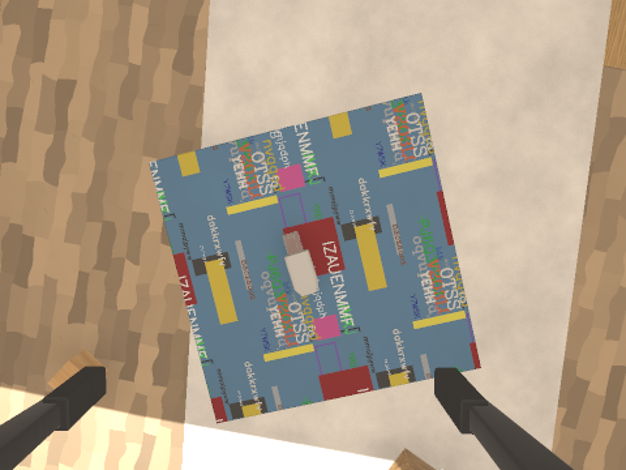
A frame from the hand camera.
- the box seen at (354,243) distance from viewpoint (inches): 12.8
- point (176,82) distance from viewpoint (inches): 15.5
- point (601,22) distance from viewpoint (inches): 15.4
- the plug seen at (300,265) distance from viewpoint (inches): 12.4
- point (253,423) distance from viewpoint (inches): 16.5
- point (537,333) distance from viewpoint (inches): 16.3
